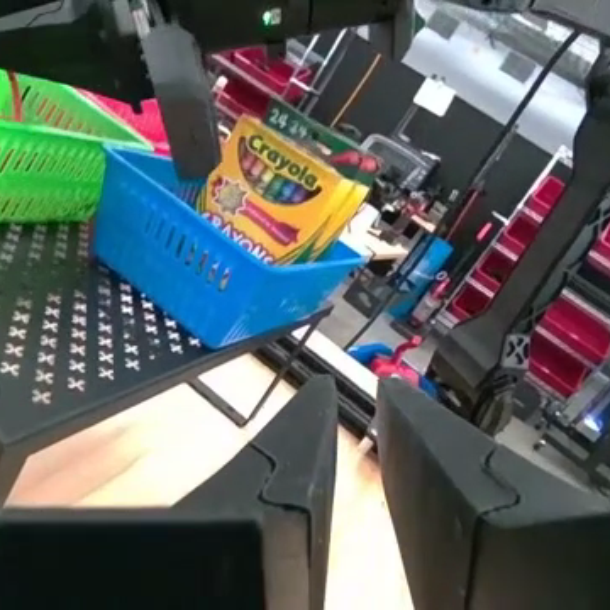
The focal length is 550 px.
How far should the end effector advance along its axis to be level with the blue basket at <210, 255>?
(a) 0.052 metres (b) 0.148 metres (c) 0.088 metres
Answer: (b)
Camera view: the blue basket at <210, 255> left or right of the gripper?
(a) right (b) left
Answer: (b)
